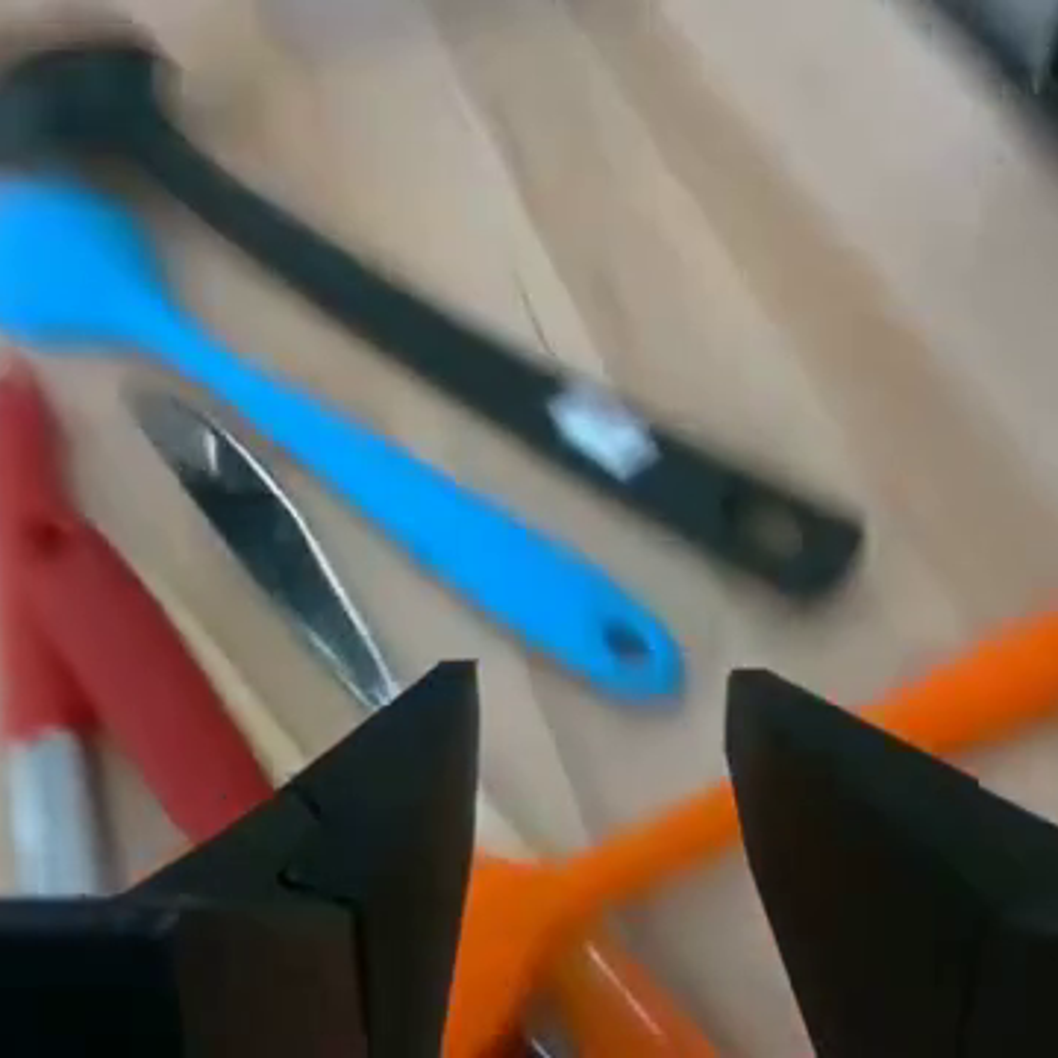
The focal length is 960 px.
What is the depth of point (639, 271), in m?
0.262
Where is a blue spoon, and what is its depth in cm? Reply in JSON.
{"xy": [54, 268], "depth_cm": 28.6}
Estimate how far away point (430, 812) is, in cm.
7.7
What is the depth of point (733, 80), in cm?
29.3
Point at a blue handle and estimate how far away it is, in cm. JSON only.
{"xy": [512, 571], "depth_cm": 21.1}
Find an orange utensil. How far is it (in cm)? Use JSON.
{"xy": [1053, 659], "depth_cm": 18.9}
